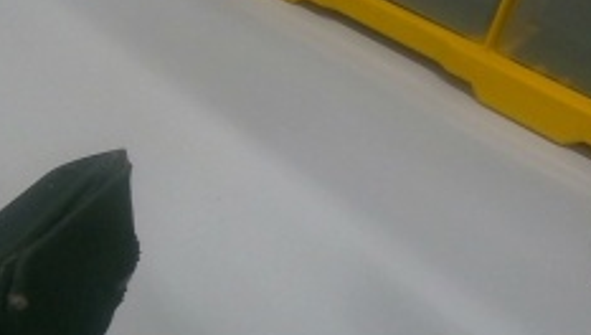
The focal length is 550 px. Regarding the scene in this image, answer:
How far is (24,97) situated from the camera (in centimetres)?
24.7

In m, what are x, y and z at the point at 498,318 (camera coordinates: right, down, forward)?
(0.071, 0.053, 0.192)

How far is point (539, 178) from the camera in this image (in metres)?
0.257

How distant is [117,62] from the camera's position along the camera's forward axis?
279 millimetres

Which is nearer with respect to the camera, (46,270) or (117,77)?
(46,270)

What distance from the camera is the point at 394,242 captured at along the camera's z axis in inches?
8.38

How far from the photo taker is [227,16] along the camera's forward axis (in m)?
0.336

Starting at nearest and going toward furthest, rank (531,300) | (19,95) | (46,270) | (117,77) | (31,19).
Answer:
(46,270) < (531,300) < (19,95) < (117,77) < (31,19)

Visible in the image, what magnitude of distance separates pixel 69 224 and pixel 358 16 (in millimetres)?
290

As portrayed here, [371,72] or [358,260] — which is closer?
[358,260]

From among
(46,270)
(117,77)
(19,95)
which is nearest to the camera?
(46,270)

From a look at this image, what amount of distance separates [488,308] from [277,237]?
8.0 cm

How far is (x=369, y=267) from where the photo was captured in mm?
202

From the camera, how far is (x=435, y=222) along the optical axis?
22.4cm

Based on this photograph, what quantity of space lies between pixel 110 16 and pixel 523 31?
0.746ft

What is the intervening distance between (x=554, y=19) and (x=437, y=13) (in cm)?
6.5

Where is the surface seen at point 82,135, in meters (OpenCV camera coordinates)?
(-0.089, -0.013, 0.233)

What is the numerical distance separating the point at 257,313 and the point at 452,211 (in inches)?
3.85

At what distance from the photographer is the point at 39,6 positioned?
31.1 cm

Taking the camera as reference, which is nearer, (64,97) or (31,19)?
(64,97)

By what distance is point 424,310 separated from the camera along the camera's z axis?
19.0 centimetres

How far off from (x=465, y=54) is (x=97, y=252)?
25.8 cm

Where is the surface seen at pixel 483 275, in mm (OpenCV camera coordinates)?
(71, 41, 207)
